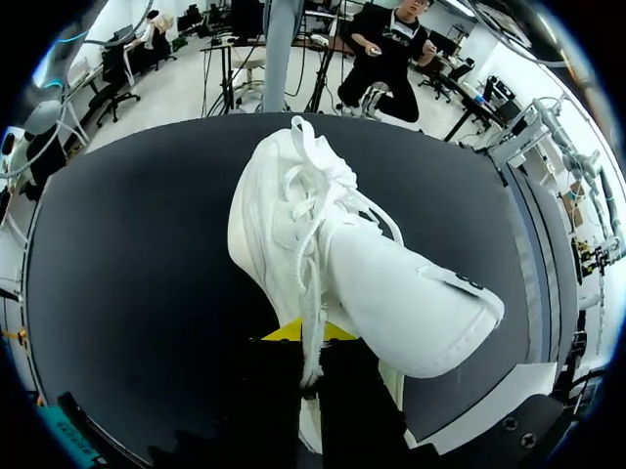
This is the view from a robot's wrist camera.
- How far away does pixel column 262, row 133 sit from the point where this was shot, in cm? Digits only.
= 35.1
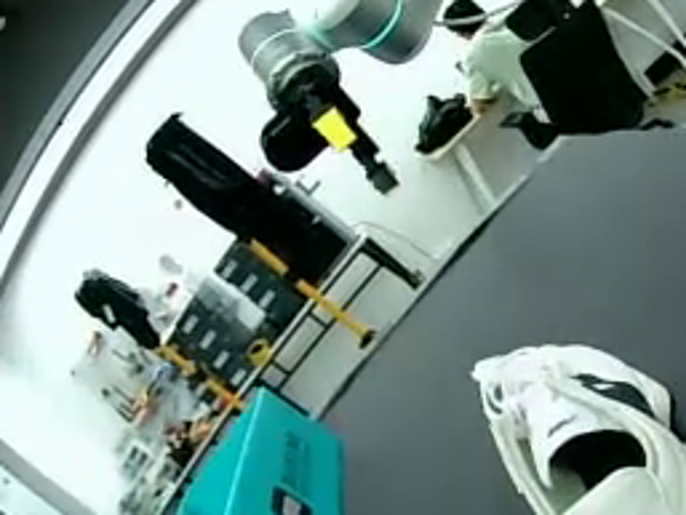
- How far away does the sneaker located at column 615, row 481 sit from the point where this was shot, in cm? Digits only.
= 19.4
